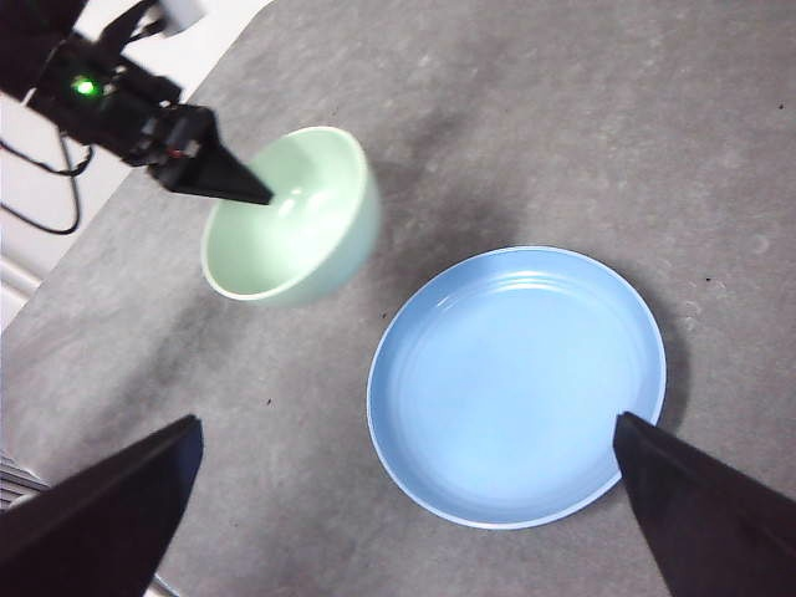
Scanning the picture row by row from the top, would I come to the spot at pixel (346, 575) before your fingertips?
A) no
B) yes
A
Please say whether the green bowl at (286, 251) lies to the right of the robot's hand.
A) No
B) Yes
A
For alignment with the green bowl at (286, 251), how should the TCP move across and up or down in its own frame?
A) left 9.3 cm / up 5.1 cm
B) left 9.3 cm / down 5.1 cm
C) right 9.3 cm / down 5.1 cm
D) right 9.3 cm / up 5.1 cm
B
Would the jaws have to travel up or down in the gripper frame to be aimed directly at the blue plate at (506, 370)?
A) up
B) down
B
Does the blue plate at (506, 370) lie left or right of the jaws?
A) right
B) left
A
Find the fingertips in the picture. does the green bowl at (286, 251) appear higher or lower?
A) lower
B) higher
B
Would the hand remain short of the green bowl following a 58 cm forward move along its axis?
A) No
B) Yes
A
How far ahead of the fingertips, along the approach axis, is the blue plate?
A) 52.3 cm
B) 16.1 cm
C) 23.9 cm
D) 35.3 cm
C
